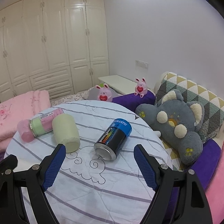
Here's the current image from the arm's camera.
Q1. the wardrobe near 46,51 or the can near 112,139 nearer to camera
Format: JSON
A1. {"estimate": "can"}

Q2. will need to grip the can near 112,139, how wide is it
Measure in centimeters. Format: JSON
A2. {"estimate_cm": 5.6}

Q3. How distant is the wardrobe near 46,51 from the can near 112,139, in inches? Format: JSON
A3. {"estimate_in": 76.0}

